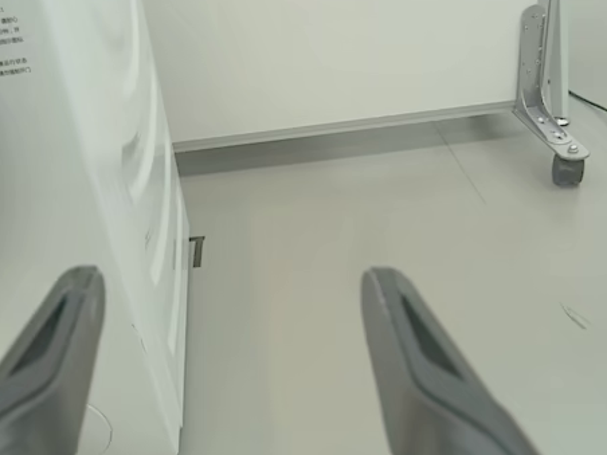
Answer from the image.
Check: the point at x=310, y=451 nearer than 30 cm to camera? Write 1 for yes and 0 for no.
0
Check: the point at x=391, y=244 nearer than 40 cm to camera? Write 1 for yes and 0 for no.
0
Check: the point at x=148, y=168 nearer than 40 cm to camera? Write 1 for yes and 0 for no.
0
Check: the point at x=374, y=148 nearer than 190 cm to camera? Write 1 for yes and 0 for no.
1
Check: the point at x=288, y=149 nearer than 190 cm to camera? Write 1 for yes and 0 for no.
1
Check: the point at x=329, y=216 nearer than 150 cm to camera? Write 1 for yes and 0 for no.
1
